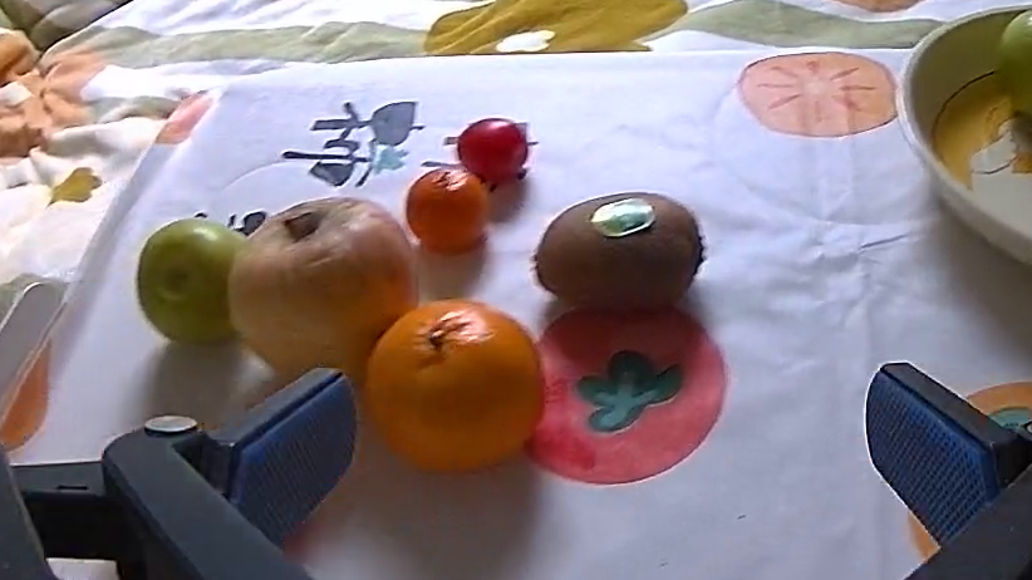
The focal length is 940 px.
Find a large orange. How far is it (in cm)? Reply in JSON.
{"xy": [455, 377], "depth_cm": 28.5}
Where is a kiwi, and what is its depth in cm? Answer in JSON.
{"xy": [615, 252], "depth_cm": 34.1}
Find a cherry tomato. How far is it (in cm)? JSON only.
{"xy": [490, 145], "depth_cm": 41.9}
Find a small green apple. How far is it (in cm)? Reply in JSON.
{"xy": [183, 264], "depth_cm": 33.5}
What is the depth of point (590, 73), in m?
0.492
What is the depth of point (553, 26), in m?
0.869
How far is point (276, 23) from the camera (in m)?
0.964
